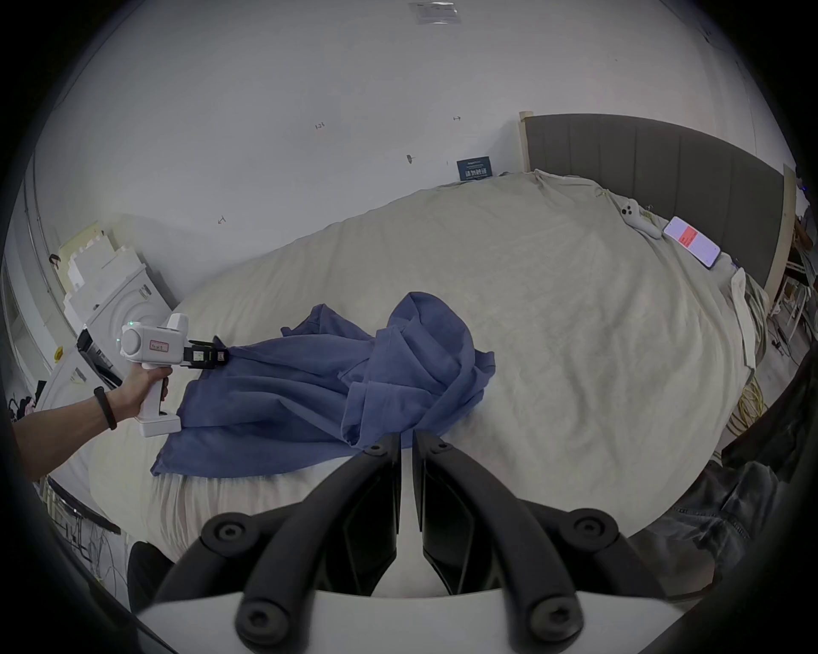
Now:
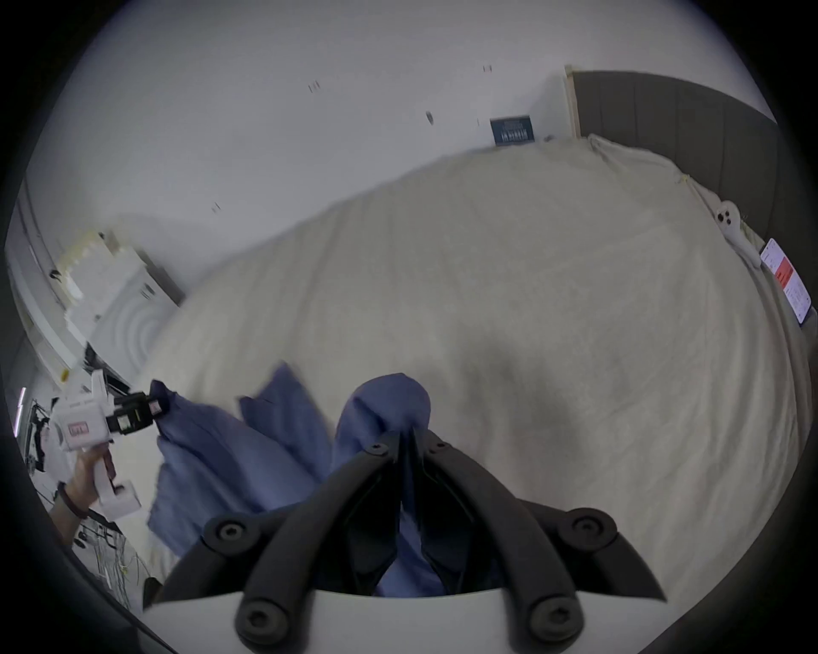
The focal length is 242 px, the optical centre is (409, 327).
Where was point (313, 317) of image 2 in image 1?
[338, 284]
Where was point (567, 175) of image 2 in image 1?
[509, 200]
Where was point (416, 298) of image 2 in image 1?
[409, 268]
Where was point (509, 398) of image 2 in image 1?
[466, 300]
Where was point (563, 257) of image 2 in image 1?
[496, 244]
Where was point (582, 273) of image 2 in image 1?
[507, 250]
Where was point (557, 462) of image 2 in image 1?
[496, 321]
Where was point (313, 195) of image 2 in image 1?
[311, 216]
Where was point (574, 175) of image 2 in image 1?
[514, 199]
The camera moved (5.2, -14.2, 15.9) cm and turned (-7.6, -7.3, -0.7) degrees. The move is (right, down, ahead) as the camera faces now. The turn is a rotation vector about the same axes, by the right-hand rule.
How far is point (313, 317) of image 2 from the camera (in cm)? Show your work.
Match in image 1: (338, 284)
Lens distortion: small
With the camera's turn undone = (338, 284) rotated by (7.6, 7.3, 0.7) degrees = (369, 251)
Disparity in y = 251 - 317 = -66 px
Pixels from centre = 251 - 327 = -76 px
Depth = (focal length * move down - pixels from centre * move ahead) / disparity = (242 * (-14.2) - (-76) * 15.9) / (-66) = (-3436.4 - (-1208.4)) / (-66) = -2228 / (-66) = 33.8 cm
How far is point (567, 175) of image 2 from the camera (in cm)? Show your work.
Match in image 1: (509, 200)
Lens distortion: too large to triangulate
Estimated depth ≈ 37.2 cm
